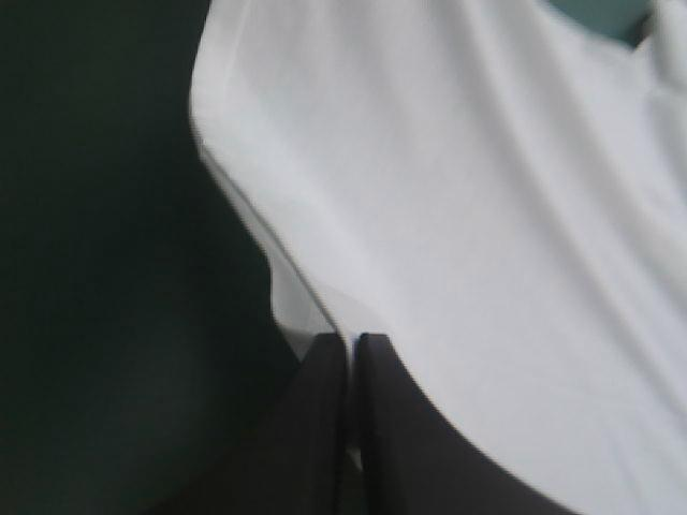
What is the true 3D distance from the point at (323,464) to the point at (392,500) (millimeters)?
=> 12 mm
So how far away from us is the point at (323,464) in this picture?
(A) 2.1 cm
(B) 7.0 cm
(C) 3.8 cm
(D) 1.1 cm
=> B
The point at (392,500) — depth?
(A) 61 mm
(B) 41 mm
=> A
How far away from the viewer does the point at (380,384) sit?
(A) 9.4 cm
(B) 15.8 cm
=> A
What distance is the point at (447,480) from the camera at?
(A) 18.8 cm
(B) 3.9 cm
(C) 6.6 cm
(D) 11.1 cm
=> C
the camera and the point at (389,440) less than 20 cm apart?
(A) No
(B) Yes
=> B
